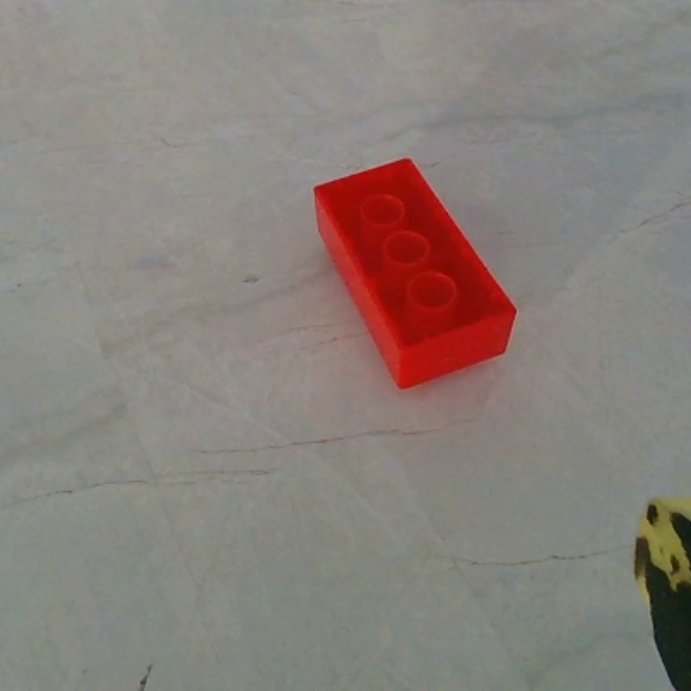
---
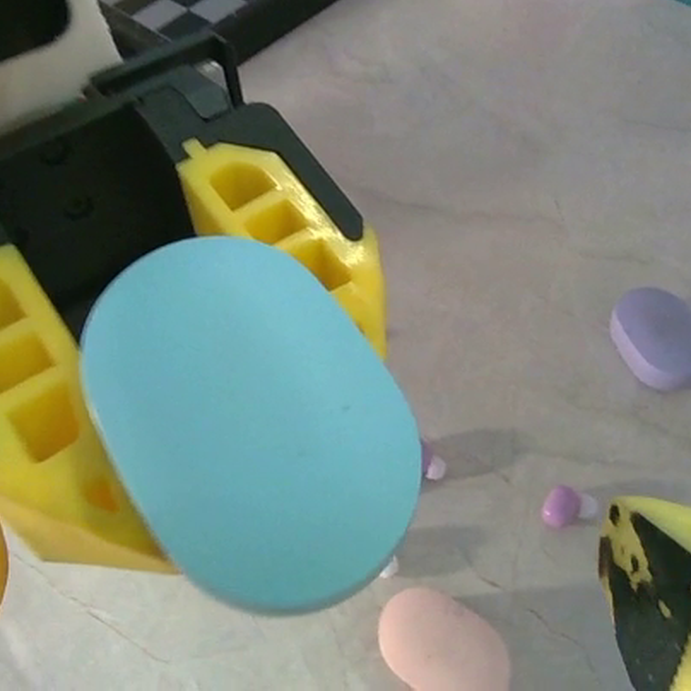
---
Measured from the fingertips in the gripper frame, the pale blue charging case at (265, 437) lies 0.5 cm to the left, 1.2 cm up and 0.6 cm forward.
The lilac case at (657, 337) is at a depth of 36.3 cm.
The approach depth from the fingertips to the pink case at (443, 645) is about 12.4 cm.
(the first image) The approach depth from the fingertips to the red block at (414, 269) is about 9.5 cm.
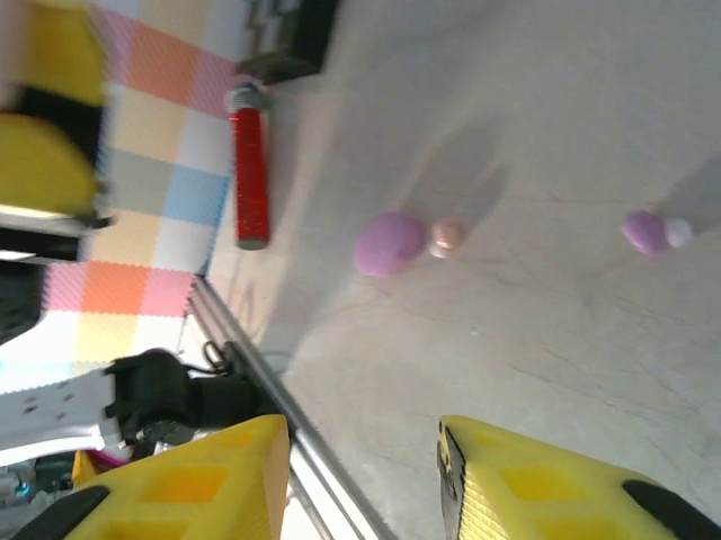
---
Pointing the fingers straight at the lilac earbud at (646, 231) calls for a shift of 13.0 cm to the right and 0.1 cm up.
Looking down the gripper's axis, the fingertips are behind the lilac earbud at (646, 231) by 12.0 cm.
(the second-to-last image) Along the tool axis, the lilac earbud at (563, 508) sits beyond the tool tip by 18.0 cm.
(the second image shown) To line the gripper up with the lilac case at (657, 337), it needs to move 19.7 cm to the right.
